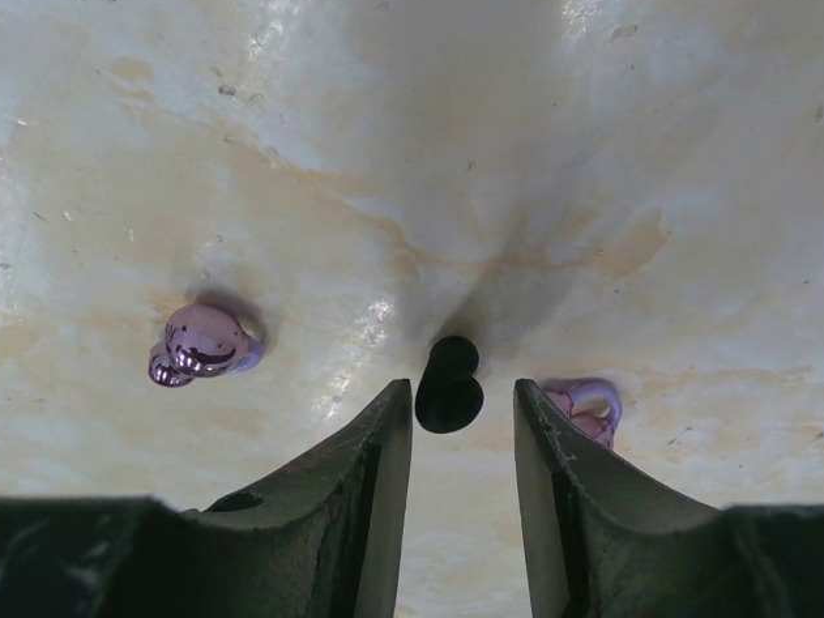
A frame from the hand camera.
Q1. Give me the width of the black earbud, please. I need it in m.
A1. 0.016 m

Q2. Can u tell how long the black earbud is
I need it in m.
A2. 0.025 m

